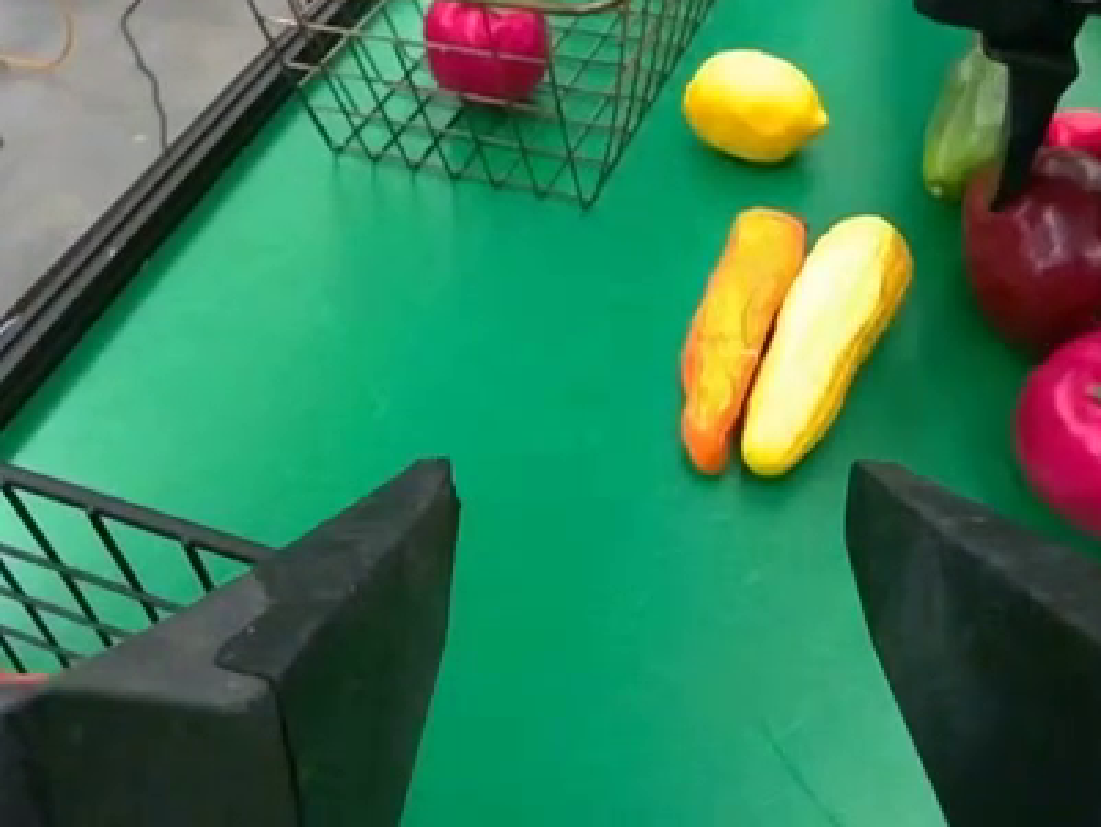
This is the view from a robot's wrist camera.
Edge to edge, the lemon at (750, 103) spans 0.064 m.
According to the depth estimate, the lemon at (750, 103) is 0.426 m from the camera.
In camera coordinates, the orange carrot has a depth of 0.373 m.
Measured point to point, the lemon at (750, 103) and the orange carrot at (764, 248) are 0.092 m apart.
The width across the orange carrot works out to 0.029 m.
